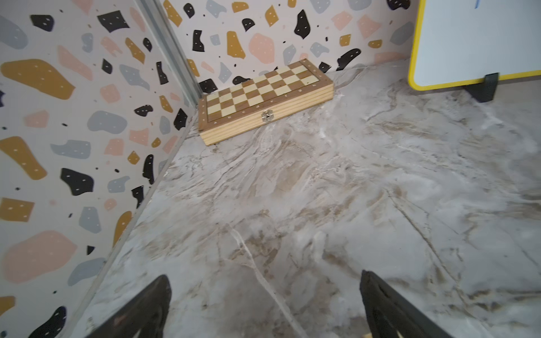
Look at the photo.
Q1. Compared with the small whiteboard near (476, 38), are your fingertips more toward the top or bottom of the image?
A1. The fingertips are nearer the bottom of the image than the small whiteboard near (476, 38).

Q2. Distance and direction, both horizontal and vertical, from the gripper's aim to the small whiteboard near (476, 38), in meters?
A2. Move 0.261 metres to the right and 0.125 metres up.

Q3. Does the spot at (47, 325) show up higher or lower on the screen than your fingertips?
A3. The spot at (47, 325) is lower in the image.

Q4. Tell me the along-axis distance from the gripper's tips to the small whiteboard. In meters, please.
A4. 0.221 metres forward.

